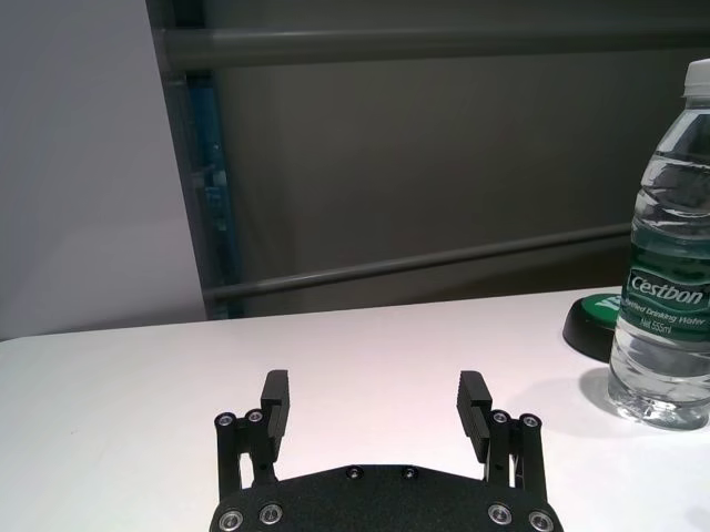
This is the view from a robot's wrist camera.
In three-dimensional space, how far apart are the spot at (221, 51) and the rail at (444, 259)? Reply in plain English. Answer: 509 mm
distance from camera to the rail at (444, 259)? Reply in plain English. Answer: The depth is 824 mm.
how about the spot at (221, 51), is it farther than 240 mm from the camera Answer: yes
Report the depth value at the spot at (678, 420). Reply in plain English. Answer: Approximately 287 mm.
Camera-to-spot at (495, 247) range? Reply in plain English. Answer: 845 mm, roughly.
Measure the straight-line distance from the spot at (223, 140) to the spot at (415, 261). Reply in plain English. Answer: It's about 432 mm.
distance from camera to the spot at (223, 140)? Reply in plain English. Answer: About 829 mm from the camera.
Along the viewing direction, how far away is the spot at (159, 129)? Reply in plain English. Answer: It's roughly 471 mm from the lens.
